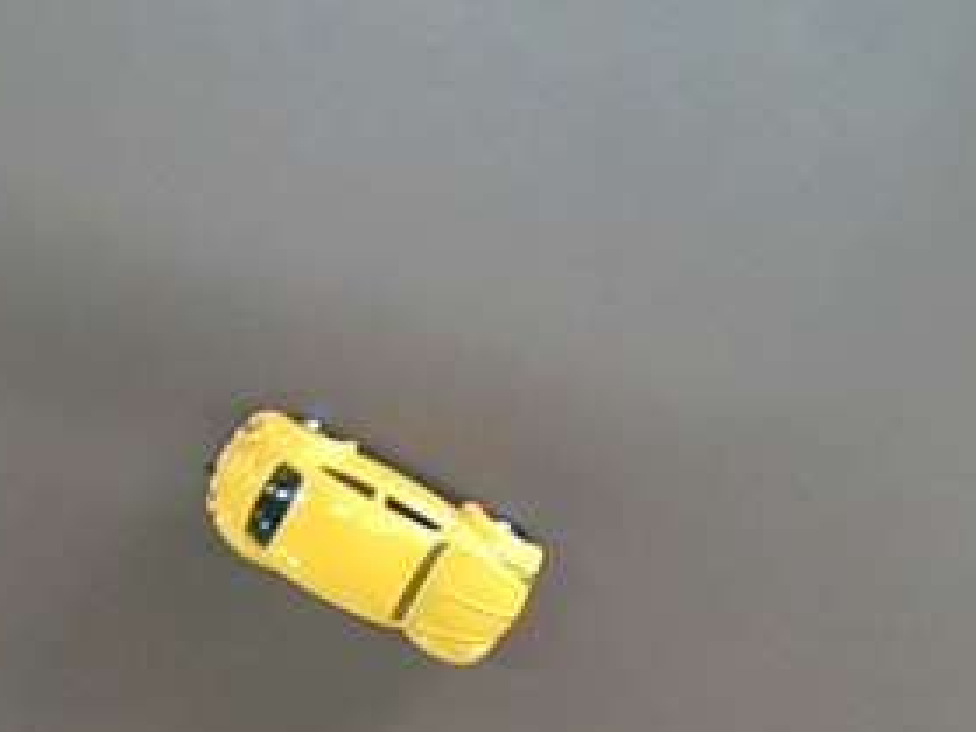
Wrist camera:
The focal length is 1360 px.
The yellow beetle car at (x=372, y=534) width in inches? No need to be exact. Number only. Not visible? Then just say skip.
2
